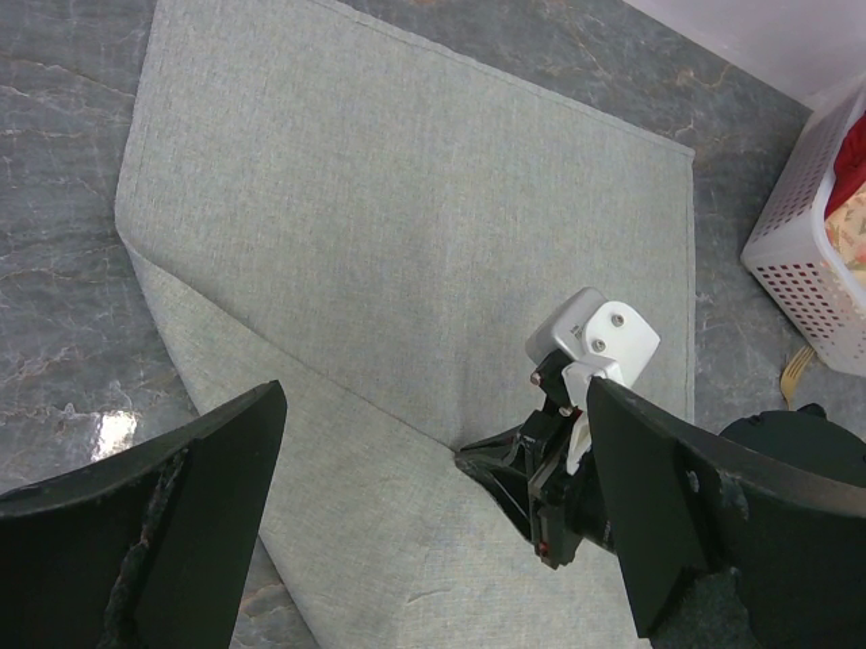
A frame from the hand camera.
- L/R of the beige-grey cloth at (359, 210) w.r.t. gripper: Left.
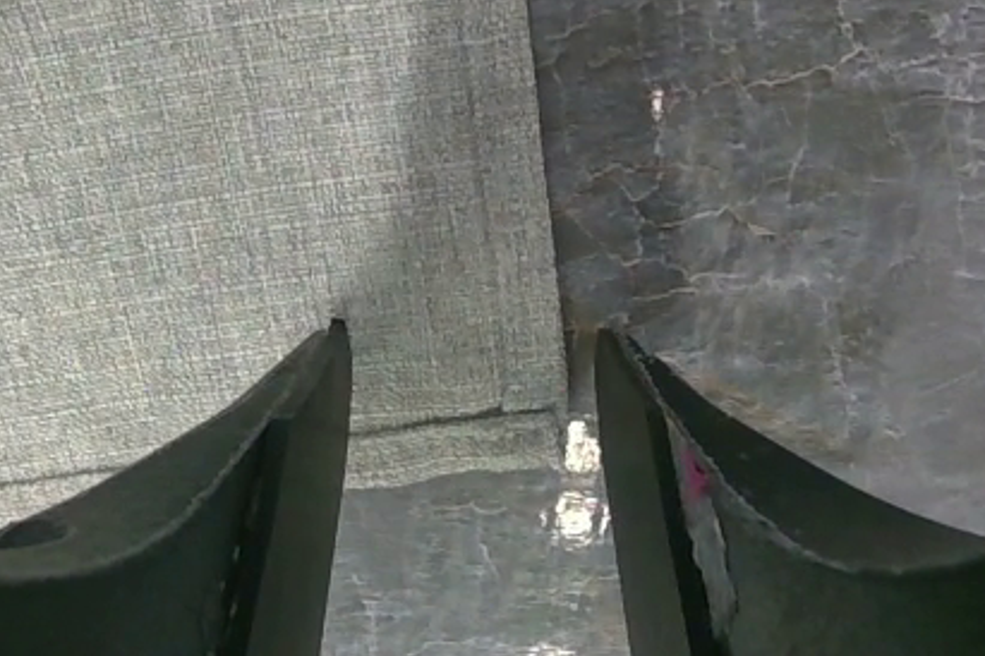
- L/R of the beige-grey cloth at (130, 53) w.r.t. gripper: Left.
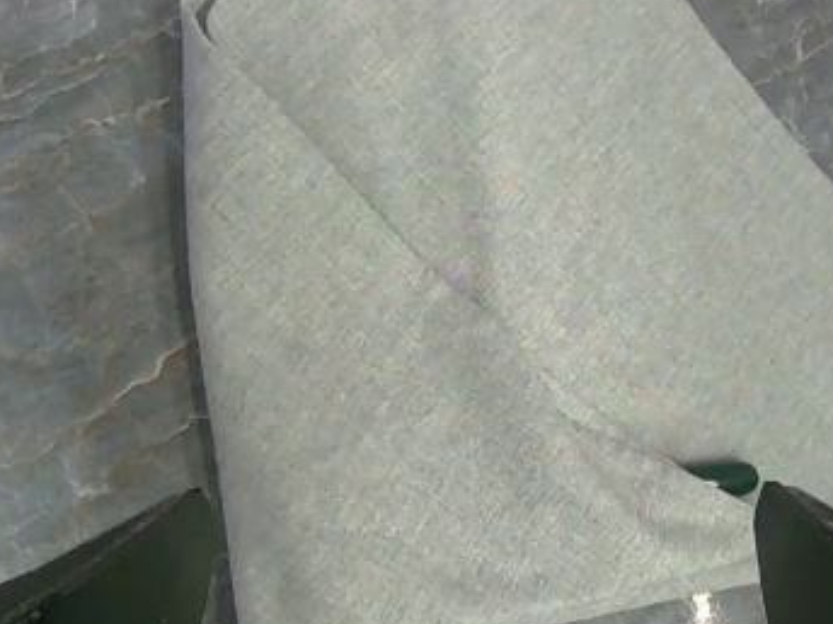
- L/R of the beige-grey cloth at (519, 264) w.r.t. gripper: Right.
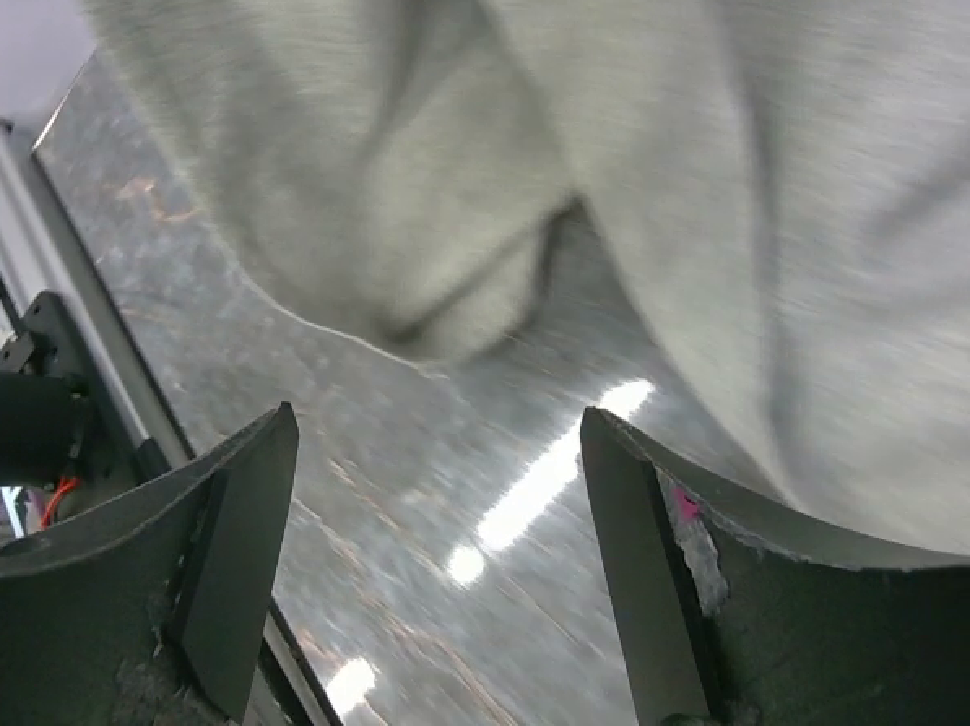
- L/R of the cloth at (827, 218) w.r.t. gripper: Right.
